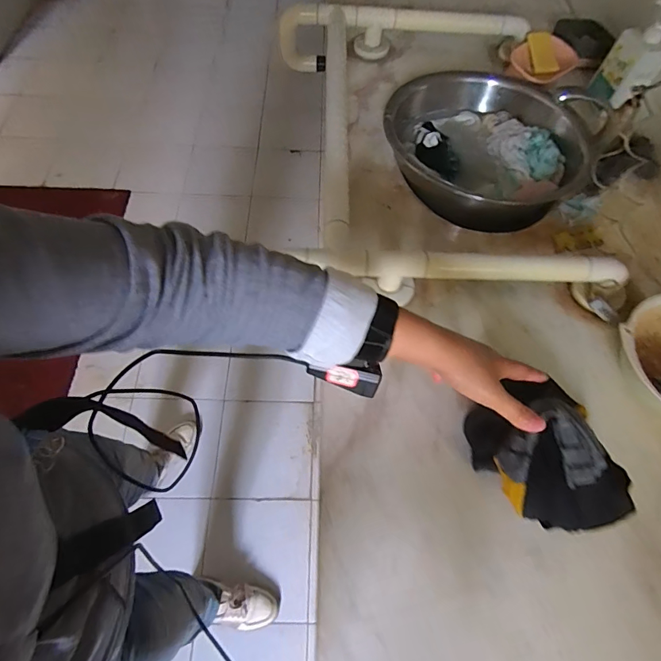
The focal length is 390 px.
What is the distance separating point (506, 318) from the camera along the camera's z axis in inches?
22.55

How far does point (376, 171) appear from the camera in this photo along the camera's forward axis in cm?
64.7

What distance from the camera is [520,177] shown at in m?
0.66

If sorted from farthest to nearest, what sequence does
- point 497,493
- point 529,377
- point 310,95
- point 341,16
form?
point 310,95, point 341,16, point 497,493, point 529,377

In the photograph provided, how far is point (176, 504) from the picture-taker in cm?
117.6

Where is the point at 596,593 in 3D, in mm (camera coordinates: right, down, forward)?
(289, 283, 441)

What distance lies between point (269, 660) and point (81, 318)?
3.819 ft

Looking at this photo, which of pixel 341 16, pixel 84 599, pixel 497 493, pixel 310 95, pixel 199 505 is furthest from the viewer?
pixel 310 95

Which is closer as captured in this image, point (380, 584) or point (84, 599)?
point (84, 599)

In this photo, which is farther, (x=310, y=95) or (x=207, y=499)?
(x=310, y=95)

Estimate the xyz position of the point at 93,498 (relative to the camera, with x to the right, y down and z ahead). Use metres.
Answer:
(-0.235, 0.166, 0.396)

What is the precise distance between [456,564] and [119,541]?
0.35 metres

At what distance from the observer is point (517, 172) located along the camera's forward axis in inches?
26.22

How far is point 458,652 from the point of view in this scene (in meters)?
0.42

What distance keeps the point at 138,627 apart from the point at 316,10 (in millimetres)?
1050

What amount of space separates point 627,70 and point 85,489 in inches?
40.32

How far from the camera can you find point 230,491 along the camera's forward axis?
122.0cm

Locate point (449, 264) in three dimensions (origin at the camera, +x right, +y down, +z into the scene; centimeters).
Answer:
(15.7, -8.8, 51.4)

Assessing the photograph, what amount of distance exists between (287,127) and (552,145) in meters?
1.43

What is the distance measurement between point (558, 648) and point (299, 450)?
0.91 meters

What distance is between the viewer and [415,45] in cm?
81.7

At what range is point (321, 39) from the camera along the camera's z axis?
2.581 ft

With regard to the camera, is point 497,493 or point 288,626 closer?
point 497,493
